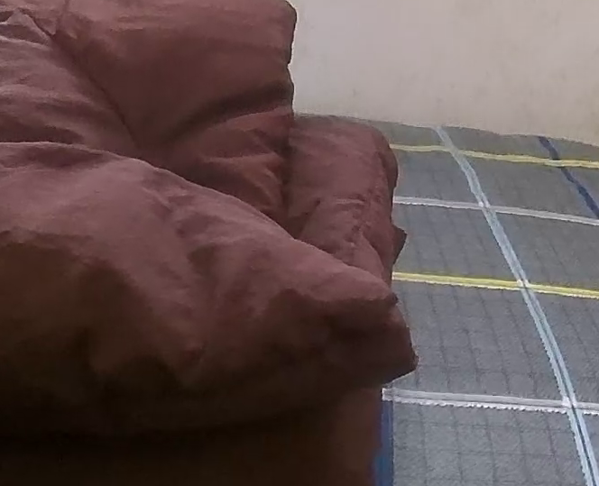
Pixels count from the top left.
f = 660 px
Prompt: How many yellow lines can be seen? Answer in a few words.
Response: Two yellow lines.

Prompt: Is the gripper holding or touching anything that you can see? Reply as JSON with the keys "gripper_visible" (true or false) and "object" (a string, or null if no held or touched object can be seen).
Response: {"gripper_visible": false, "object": null}

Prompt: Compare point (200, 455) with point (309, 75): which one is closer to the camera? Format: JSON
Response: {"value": "point (200, 455)"}

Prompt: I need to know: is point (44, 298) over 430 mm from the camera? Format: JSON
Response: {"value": false}

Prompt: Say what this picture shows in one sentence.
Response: Puffy, maroon-brown fabric is piled up on the left, beside a grey checked cloth with yellow, white and blue lines, with a pale wall behind.

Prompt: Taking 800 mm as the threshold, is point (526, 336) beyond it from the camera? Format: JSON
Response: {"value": false}

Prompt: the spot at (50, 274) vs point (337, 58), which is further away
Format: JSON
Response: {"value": "point (337, 58)"}

